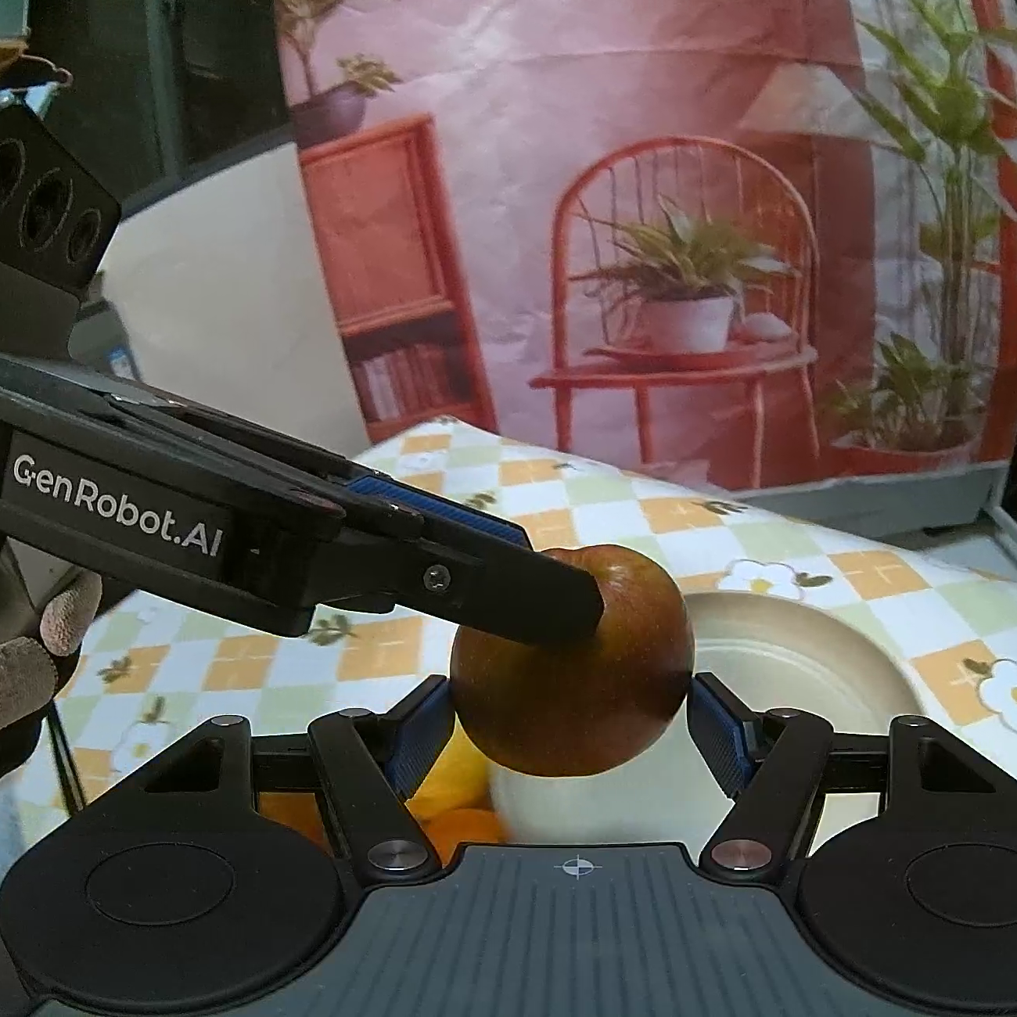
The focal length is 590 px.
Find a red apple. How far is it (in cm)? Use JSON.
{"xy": [578, 708], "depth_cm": 12.1}
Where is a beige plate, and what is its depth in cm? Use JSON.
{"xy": [778, 651], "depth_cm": 29.3}
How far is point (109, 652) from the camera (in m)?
0.38
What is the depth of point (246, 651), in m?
0.36
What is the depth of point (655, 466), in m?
0.95
